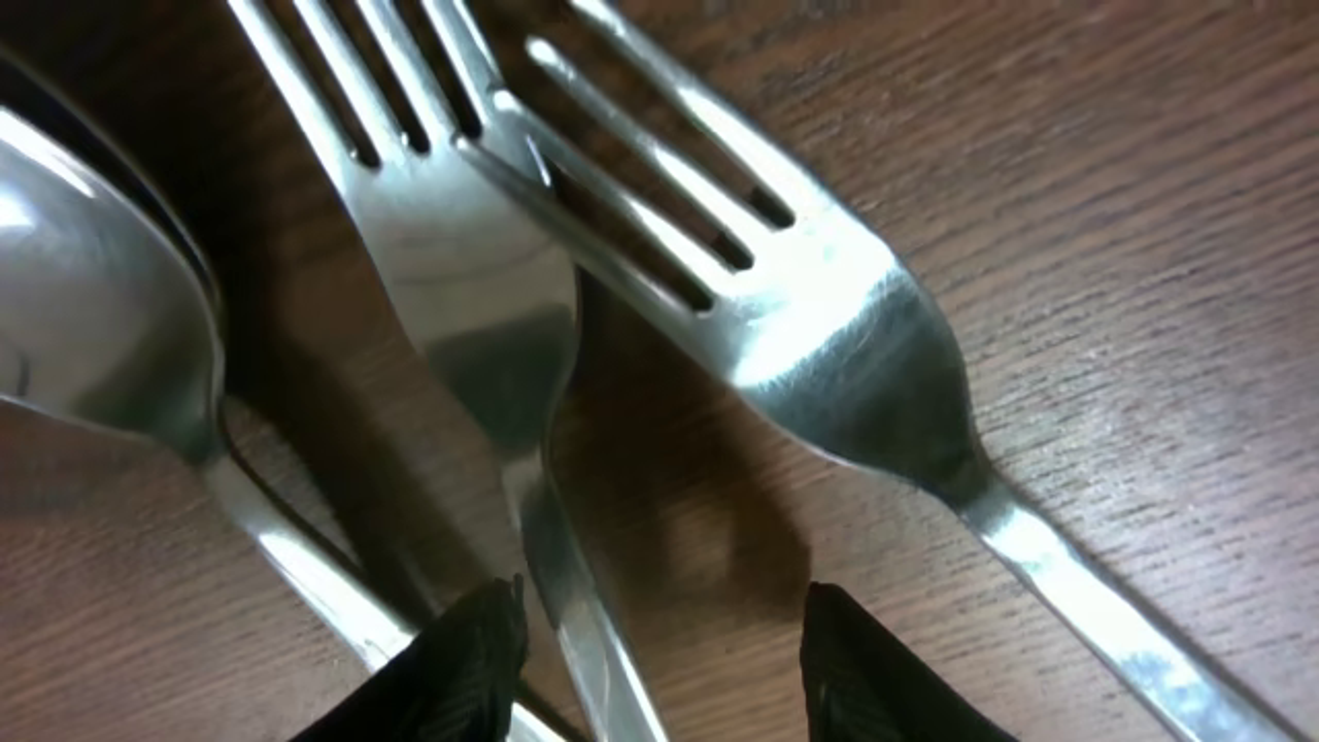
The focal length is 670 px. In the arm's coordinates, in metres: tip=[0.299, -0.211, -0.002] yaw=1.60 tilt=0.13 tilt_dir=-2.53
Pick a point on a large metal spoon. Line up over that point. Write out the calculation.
Large metal spoon: pixel (104, 310)
Going straight down, the gripper lands at: (656, 580)
Gap right in the image ≈ -0.067 m
Gap up in the image ≈ 0.044 m
Image right, in the arm's axes = (cos(yaw), sin(yaw)) = (cos(1.60), sin(1.60)) = (-0.029, 1.000)
Image up, in the arm's axes = (-sin(yaw), cos(yaw)) = (-1.000, -0.029)
Move = gap right × image right + gap up × image up = -0.067 × (-0.029, 1.000) + 0.044 × (-1.000, -0.029) = (-0.042, -0.068) m
Target = tip + move = (0.299, -0.211) + (-0.042, -0.068) = (0.257, -0.279) m
Distance to move = √((-0.042)² + (-0.068)²) = 0.080 m
Lined up already (within 0.02 m)? 0.080 ≥ 0.02, so no
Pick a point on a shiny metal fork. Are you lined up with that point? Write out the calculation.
Shiny metal fork: pixel (446, 289)
Going straight down, the gripper lands at: (656, 580)
Gap right in the image ≈ -0.027 m
Gap up in the image ≈ 0.045 m
Image right, in the arm's axes = (cos(yaw), sin(yaw)) = (cos(1.60), sin(1.60)) = (-0.029, 1.000)
Image up, in the arm's axes = (-sin(yaw), cos(yaw)) = (-1.000, -0.029)
Move = gap right × image right + gap up × image up = -0.027 × (-0.029, 1.000) + 0.045 × (-1.000, -0.029) = (-0.044, -0.028) m
Target = tip + move = (0.299, -0.211) + (-0.044, -0.028) = (0.255, -0.239) m
Distance to move = √((-0.044)² + (-0.028)²) = 0.052 m
Lined up (within 0.02 m)? 0.052 ≥ 0.02, so no
